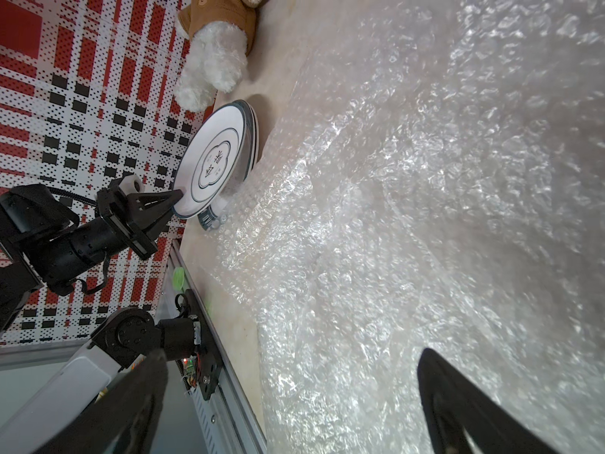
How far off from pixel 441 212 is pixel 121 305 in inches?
30.95

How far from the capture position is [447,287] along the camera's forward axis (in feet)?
0.53

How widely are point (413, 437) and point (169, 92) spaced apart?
27.66 inches

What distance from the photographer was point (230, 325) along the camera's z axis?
0.38 metres

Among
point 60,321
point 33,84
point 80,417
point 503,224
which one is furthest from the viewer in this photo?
point 60,321

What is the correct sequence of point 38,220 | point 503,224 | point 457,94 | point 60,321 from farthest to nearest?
point 60,321 → point 38,220 → point 457,94 → point 503,224

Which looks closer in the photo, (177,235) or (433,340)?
(433,340)

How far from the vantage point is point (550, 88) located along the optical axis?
137mm

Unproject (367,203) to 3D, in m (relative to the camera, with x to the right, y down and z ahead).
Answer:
(0.050, -0.017, 0.204)

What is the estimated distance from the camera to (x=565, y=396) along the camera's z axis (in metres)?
0.12

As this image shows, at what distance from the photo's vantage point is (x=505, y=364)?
137 millimetres

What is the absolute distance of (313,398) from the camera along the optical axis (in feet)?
0.74

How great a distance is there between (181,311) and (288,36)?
0.49 meters

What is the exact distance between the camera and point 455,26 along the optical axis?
0.568 feet

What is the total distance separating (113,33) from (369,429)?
0.72 m

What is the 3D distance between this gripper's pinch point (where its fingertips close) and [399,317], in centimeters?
11.0

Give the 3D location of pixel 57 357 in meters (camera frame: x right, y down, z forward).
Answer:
(-0.602, 0.299, 0.584)

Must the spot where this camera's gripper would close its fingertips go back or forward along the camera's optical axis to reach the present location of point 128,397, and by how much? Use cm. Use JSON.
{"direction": "back", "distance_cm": 2.3}

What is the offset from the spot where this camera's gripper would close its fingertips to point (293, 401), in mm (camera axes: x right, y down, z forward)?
(-3, 104, 147)

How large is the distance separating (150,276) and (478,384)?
75.0cm

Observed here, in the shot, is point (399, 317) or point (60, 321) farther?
point (60, 321)

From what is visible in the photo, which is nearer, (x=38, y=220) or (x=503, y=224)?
(x=503, y=224)

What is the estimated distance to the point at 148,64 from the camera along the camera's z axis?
536mm

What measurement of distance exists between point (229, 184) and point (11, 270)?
280 millimetres

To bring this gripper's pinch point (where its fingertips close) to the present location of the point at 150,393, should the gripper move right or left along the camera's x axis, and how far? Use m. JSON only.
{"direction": "left", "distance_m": 0.046}

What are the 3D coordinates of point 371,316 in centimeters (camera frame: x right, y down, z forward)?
(5.1, 6.1, 19.3)

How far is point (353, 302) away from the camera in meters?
0.20
